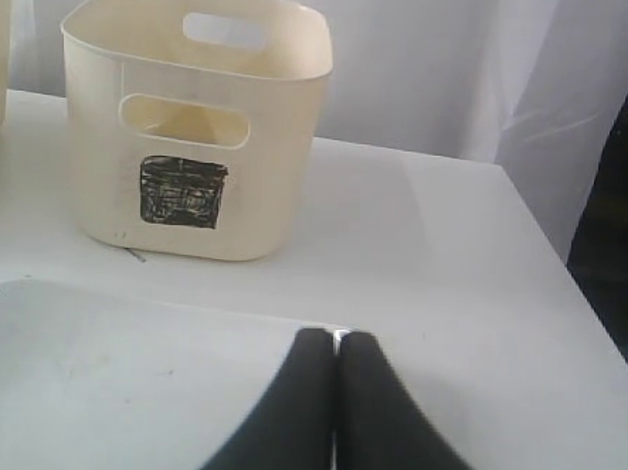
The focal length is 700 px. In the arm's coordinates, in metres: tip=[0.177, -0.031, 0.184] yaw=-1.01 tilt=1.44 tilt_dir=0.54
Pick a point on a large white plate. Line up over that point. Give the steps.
Large white plate: at (55, 418)
Where the gripper would land: below the picture
Gap right in the picture ≈ -0.114 m
Gap up in the picture ≈ 0.181 m
Picture right, in the arm's axes = (cos(yaw), sin(yaw)) = (cos(-1.01), sin(-1.01)) = (0.532, -0.847)
Picture up, in the arm's axes = (-sin(yaw), cos(yaw)) = (0.847, 0.532)
Move = gap right × picture right + gap up × picture up = -0.114 × (0.532, -0.847) + 0.181 × (0.847, 0.532) = (0.093, 0.193) m
Goal = tip + move = (0.177, -0.031) + (0.093, 0.193) = (0.270, 0.162) m
Distance to move = √(0.093² + 0.193²) = 0.214 m
Lined up to begin with (within 0.02 m)? 0.214 ≥ 0.02, so no
